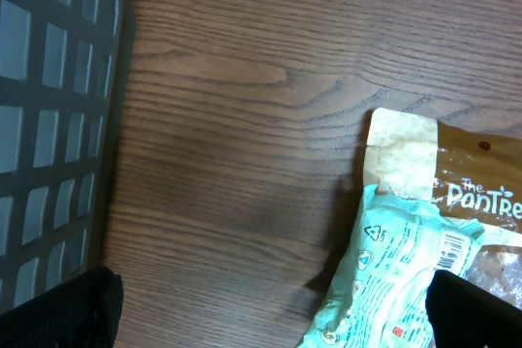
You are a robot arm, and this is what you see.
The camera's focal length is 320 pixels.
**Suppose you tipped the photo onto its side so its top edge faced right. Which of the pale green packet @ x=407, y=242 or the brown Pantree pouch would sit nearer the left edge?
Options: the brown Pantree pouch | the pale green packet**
the pale green packet

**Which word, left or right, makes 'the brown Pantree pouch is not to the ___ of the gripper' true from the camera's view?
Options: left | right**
left

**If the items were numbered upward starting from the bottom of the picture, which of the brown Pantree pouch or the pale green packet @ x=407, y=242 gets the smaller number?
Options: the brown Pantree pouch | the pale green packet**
the pale green packet

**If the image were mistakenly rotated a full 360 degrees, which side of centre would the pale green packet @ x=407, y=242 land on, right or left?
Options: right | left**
right

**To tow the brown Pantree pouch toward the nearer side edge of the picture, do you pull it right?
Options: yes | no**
yes

